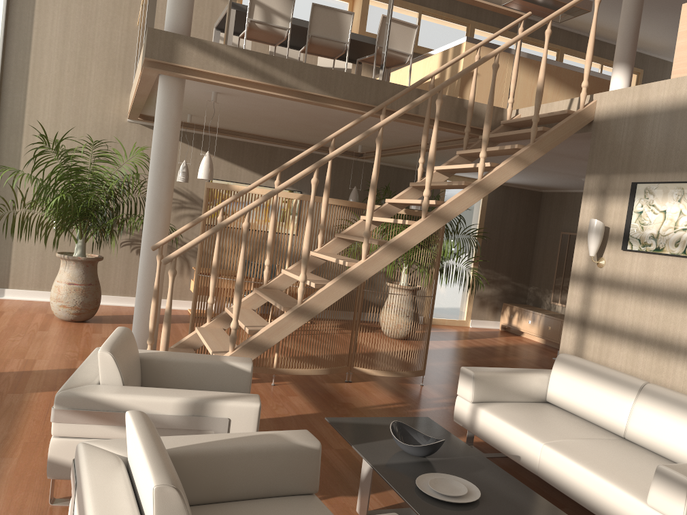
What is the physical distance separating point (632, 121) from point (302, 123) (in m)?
3.49

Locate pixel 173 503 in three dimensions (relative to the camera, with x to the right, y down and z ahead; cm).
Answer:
(-44, 64, 158)

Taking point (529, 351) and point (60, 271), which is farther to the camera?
point (529, 351)

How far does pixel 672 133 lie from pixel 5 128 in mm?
7034

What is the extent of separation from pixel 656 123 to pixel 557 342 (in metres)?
5.12

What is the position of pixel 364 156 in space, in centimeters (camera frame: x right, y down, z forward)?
(31, -143, 859)

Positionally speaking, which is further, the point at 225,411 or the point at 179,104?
the point at 179,104

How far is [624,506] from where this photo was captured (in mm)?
2797

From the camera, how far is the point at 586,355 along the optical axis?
4.56m

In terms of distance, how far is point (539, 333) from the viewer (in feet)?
29.8

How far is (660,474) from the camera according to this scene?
8.67 ft

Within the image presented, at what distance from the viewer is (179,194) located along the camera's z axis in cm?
802

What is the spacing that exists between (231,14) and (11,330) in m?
3.75

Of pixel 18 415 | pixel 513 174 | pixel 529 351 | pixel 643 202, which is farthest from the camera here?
pixel 529 351

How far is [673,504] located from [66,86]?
7.51 m

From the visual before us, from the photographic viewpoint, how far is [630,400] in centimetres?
359

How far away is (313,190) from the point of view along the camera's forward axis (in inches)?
156

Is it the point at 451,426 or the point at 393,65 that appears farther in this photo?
the point at 393,65

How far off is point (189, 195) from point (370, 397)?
13.9 feet

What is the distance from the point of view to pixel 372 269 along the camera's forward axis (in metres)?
4.15

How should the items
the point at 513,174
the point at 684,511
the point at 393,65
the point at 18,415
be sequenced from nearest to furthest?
the point at 684,511
the point at 18,415
the point at 513,174
the point at 393,65

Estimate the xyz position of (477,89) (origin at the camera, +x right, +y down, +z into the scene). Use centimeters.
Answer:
(148, -187, 670)

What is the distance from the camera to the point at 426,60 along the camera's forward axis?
24.3ft
